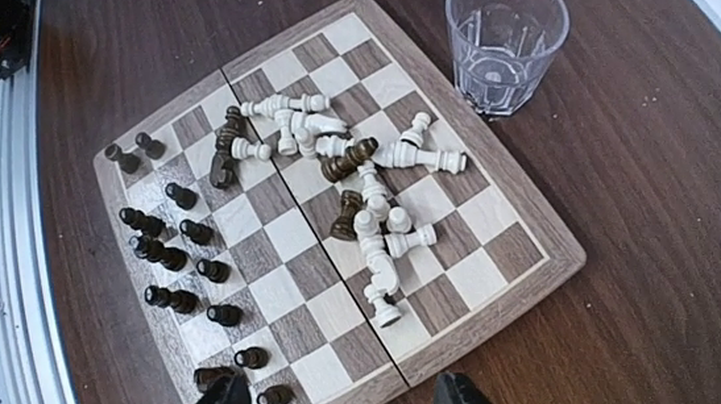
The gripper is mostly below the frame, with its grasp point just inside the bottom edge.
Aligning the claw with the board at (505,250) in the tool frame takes 10.8 cm right and 7.7 cm down.
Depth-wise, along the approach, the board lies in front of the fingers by 16.3 cm.
